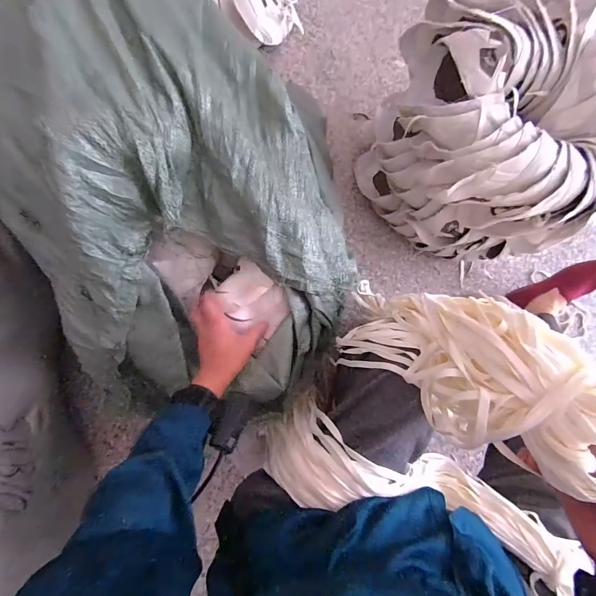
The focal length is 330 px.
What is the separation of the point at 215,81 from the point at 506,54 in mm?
453

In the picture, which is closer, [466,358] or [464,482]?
[466,358]

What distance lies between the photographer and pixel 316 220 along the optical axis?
1.713 feet

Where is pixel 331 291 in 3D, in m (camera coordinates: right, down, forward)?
(0.059, -0.010, 0.535)

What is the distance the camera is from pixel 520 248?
2.062ft

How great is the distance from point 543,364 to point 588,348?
854 millimetres

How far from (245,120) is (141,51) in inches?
5.46

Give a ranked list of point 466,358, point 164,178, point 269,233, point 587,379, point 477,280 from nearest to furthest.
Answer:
1. point 587,379
2. point 466,358
3. point 164,178
4. point 269,233
5. point 477,280

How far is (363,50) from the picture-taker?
102.2cm

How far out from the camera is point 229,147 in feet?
1.541

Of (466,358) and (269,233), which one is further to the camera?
(269,233)

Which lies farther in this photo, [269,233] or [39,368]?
[39,368]

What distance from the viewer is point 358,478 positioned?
359 millimetres

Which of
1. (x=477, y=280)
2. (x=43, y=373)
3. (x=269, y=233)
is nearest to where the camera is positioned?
(x=269, y=233)

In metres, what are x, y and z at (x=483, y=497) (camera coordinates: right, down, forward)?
(0.269, 0.288, 0.432)

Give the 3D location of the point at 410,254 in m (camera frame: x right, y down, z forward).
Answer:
(0.302, -0.114, 0.841)

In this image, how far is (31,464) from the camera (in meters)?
0.616

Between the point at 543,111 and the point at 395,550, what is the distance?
2.377 ft

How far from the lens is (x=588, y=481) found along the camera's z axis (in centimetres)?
20.0

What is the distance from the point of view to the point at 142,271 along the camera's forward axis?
514mm

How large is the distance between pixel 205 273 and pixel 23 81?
0.310 m

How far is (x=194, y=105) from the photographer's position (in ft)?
1.486

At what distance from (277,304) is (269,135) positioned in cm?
25.7
